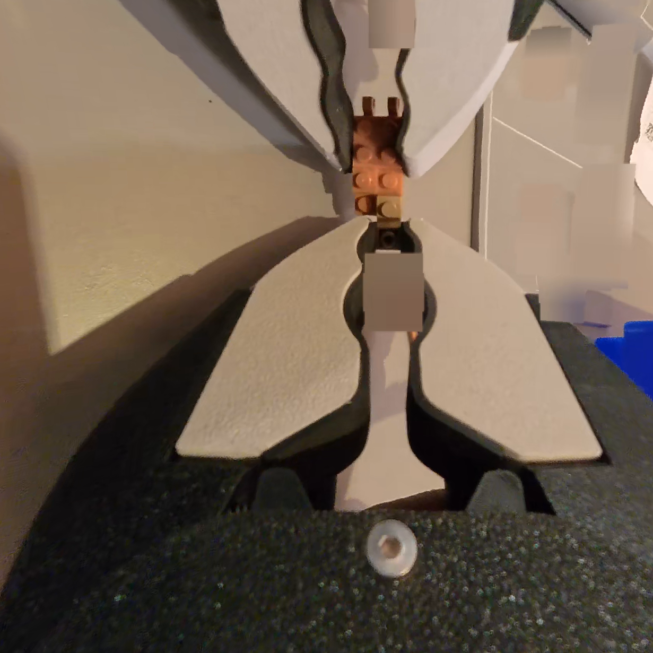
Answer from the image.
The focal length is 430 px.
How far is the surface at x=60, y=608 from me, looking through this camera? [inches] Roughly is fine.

2 inches

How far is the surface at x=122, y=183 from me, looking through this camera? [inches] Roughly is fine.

5 inches

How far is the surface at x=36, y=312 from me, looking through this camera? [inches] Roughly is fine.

4 inches

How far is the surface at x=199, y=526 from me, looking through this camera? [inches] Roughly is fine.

2 inches

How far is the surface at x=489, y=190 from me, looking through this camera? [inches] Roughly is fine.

7 inches

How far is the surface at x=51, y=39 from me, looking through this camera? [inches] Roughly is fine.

4 inches

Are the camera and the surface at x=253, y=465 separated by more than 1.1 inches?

yes

